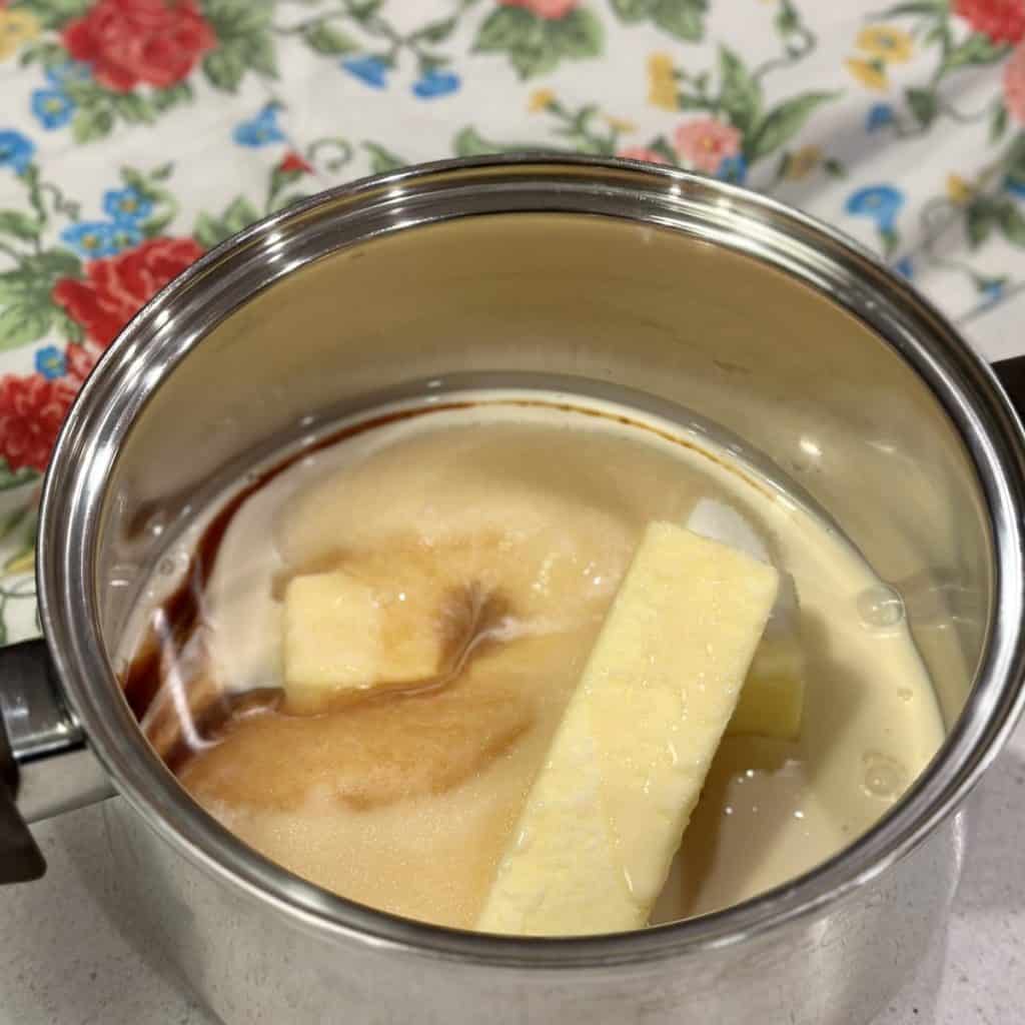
### For a two-finger grasp, how wide is the stick of butter at (634, 741)?
A: 1.6 cm
B: 3.4 cm
C: 7.2 cm
B

### Find the depth of the stick of butter at (634, 741).
A: 48.8 cm
B: 303.5 cm
C: 165.0 cm
D: 89.7 cm
A

